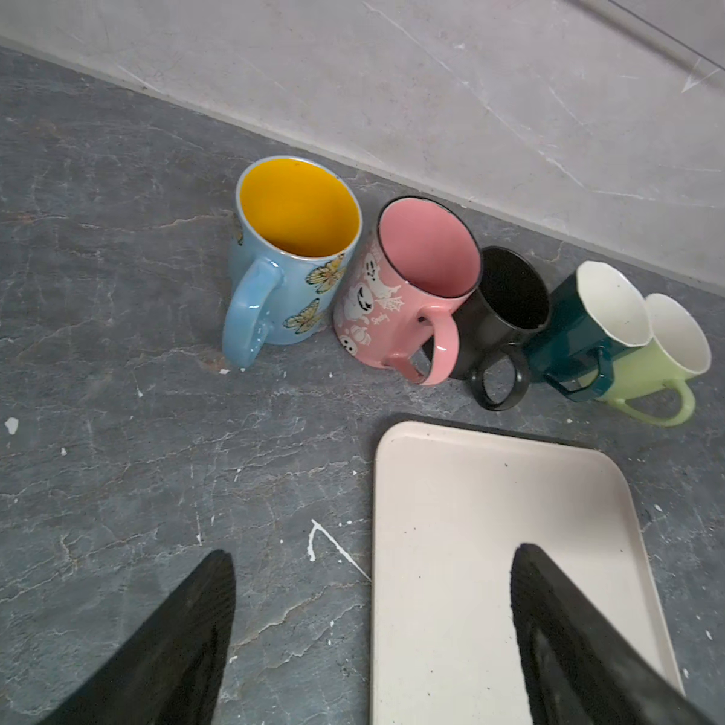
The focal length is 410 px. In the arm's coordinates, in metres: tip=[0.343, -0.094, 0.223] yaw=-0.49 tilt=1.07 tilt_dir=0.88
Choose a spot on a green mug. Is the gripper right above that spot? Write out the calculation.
Green mug: at (660, 366)
Where the gripper would land: (258, 605)
Offset right in the picture ~ 0.331 m
Offset up in the picture ~ 0.178 m
Picture right, in the arm's axes = (cos(yaw), sin(yaw)) = (cos(-0.49), sin(-0.49)) = (0.882, -0.471)
Picture up, in the arm's axes = (-sin(yaw), cos(yaw)) = (0.471, 0.882)
Move = offset right * picture right + offset up * picture up = 0.331 * (0.882, -0.471) + 0.178 * (0.471, 0.882) = (0.376, 0.001) m
Target = tip + move = (0.343, -0.094) + (0.376, 0.001) = (0.719, -0.093) m
Distance to move = sqrt(0.376**2 + 0.001**2) = 0.376 m
Lined up (within 0.02 m)? 0.376 >= 0.02, so no
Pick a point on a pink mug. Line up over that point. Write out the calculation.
Pink mug: at (377, 328)
Where the gripper would land: (258, 605)
Offset right in the picture ~ 0.057 m
Offset up in the picture ~ 0.171 m
Picture right, in the arm's axes = (cos(yaw), sin(yaw)) = (cos(-0.49), sin(-0.49)) = (0.882, -0.471)
Picture up, in the arm's axes = (-sin(yaw), cos(yaw)) = (0.471, 0.882)
Move = offset right * picture right + offset up * picture up = 0.057 * (0.882, -0.471) + 0.171 * (0.471, 0.882) = (0.131, 0.124) m
Target = tip + move = (0.343, -0.094) + (0.131, 0.124) = (0.474, 0.030) m
Distance to move = sqrt(0.131**2 + 0.124**2) = 0.180 m
Lined up already (within 0.02 m)? 0.180 >= 0.02, so no
